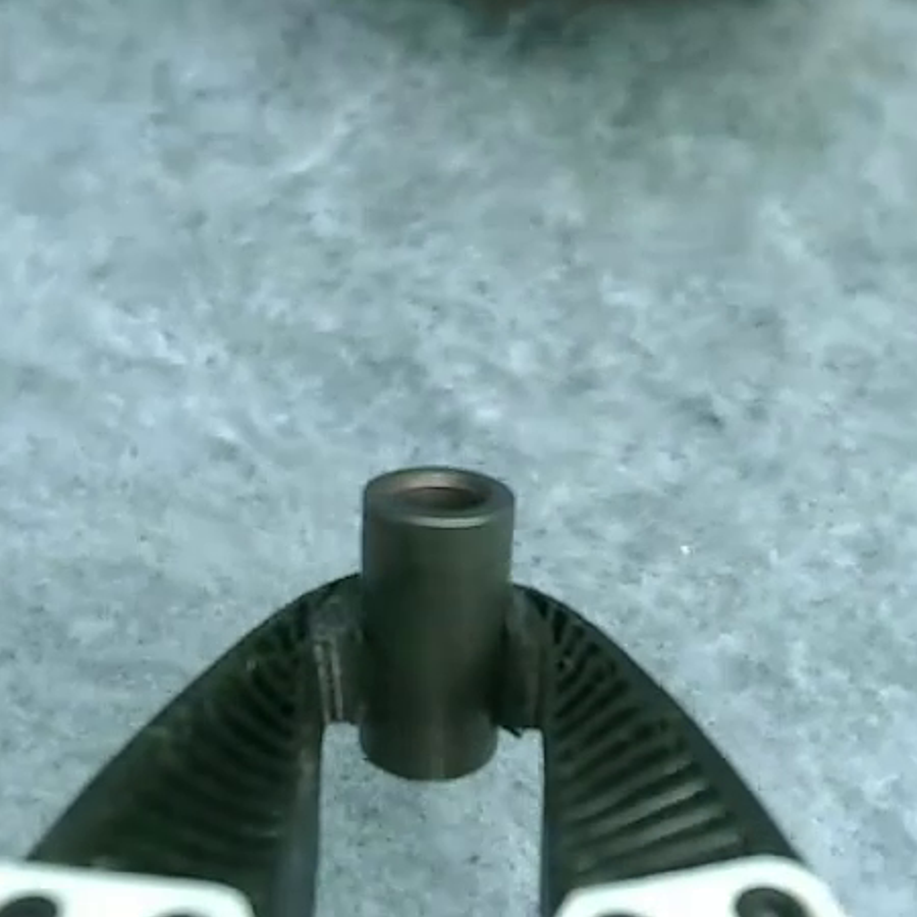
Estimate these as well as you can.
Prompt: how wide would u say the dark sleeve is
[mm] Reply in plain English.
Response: The real width of the dark sleeve is roughly 17 mm.

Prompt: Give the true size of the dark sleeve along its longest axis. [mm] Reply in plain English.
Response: The actual length of the dark sleeve is close to 38 mm.

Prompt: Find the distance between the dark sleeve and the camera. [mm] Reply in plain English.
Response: The camera sees the dark sleeve at a depth of 105 mm.

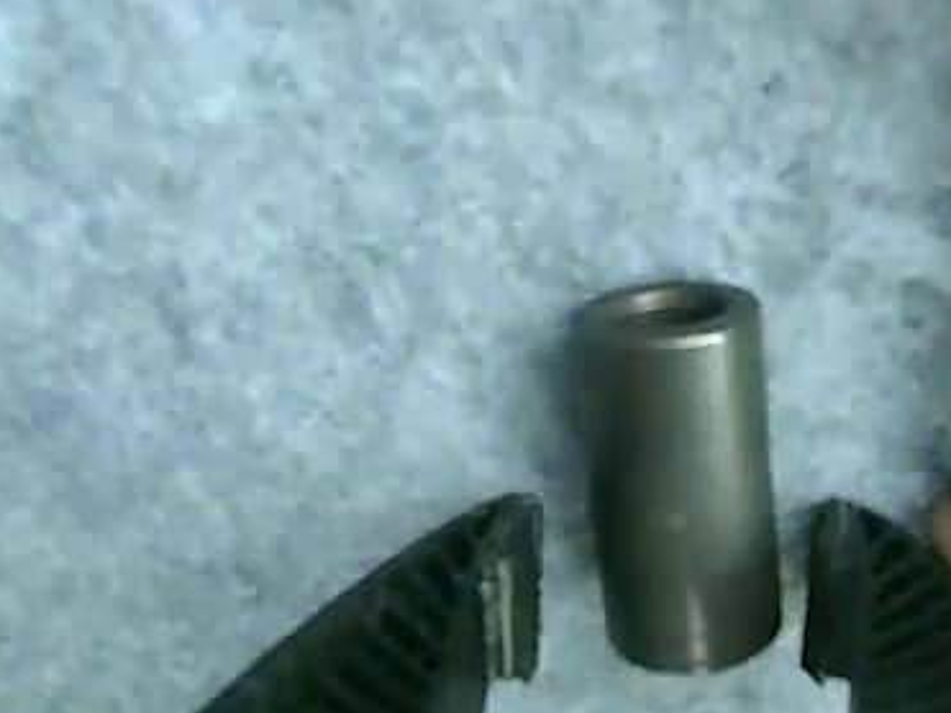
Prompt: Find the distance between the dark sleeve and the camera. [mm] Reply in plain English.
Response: The camera sees the dark sleeve at a depth of 105 mm.

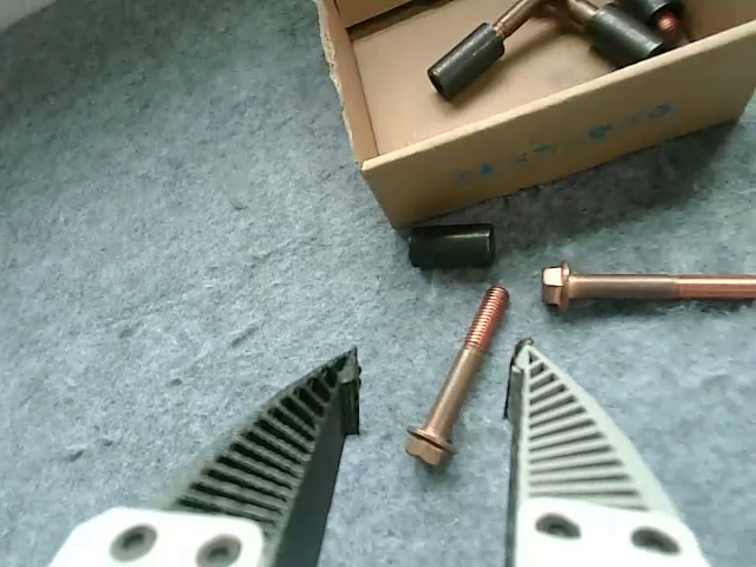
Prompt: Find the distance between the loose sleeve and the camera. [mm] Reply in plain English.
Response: The camera sees the loose sleeve at a depth of 220 mm.

